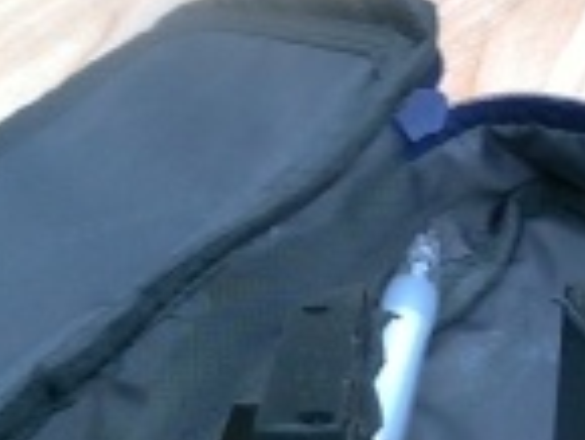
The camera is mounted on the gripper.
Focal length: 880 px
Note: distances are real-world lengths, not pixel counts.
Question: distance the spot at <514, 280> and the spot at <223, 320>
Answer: 71mm

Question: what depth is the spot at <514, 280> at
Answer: 199mm

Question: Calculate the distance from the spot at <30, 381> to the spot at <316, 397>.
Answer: 81mm

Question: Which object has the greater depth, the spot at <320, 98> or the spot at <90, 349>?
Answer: the spot at <320, 98>

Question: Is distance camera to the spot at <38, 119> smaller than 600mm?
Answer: yes

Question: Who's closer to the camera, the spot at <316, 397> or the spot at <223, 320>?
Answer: the spot at <316, 397>

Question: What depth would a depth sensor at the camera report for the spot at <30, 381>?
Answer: 147mm

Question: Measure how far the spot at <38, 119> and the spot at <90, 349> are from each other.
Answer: 92mm

